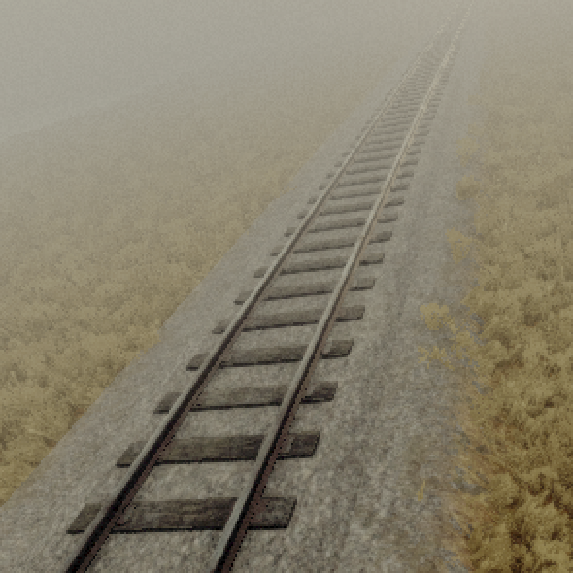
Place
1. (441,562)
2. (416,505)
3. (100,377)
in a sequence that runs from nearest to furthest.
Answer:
(441,562) → (416,505) → (100,377)

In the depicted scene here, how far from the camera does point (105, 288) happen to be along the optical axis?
14298mm

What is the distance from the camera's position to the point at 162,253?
1614 centimetres

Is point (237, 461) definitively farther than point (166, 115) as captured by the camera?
No

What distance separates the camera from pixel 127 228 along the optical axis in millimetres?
19279

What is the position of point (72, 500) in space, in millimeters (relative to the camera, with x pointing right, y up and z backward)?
(-2468, -2517, -7350)

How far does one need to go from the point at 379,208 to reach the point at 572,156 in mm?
5468

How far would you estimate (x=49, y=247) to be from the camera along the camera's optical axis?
768 inches

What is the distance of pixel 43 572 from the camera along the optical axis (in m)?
6.27

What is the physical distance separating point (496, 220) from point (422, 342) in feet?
14.9

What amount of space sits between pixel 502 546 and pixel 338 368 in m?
3.73

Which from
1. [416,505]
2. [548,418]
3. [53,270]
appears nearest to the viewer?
[416,505]

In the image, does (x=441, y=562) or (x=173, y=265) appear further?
(x=173, y=265)

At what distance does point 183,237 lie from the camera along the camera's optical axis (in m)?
16.1

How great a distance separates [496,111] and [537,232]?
9662mm

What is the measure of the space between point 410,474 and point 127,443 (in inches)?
149

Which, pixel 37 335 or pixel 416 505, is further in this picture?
pixel 37 335

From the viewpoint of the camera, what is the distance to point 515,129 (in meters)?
18.2

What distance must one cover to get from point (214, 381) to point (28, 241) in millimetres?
13122

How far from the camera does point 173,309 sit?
13268mm
